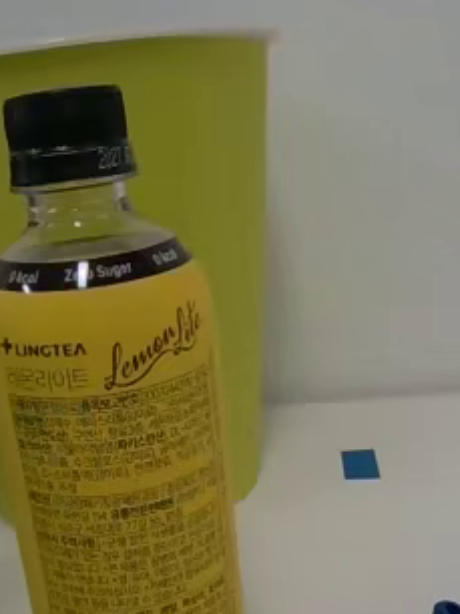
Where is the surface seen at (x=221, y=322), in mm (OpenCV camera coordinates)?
(-4, 8, 380)

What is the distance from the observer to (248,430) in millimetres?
421

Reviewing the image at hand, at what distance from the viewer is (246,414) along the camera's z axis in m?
0.42

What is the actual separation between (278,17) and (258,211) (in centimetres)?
15.9

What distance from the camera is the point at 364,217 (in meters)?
0.53

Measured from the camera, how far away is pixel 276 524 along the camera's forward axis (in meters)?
0.39

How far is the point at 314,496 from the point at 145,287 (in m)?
0.26

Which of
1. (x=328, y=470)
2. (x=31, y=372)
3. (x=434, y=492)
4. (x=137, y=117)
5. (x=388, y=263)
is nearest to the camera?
(x=31, y=372)

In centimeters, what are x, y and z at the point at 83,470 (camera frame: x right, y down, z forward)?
(-3.6, 4.0, 18.7)

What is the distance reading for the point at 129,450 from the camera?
0.19 m

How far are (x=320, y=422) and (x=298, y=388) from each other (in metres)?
0.05

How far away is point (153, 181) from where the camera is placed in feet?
1.10

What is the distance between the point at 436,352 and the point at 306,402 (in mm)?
93

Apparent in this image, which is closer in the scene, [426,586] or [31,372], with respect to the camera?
[31,372]

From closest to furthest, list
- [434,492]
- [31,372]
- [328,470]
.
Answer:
[31,372] → [434,492] → [328,470]

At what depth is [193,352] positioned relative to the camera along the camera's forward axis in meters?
0.20

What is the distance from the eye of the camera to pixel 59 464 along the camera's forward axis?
0.19m

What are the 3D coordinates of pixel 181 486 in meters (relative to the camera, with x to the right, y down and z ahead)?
(-0.012, 0.046, 0.196)

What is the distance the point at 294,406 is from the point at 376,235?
12.5 cm

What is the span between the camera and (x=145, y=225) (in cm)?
20.0

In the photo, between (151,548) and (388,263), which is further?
(388,263)

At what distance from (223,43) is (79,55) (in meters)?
0.06

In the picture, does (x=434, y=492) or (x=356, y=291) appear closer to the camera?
(x=434, y=492)
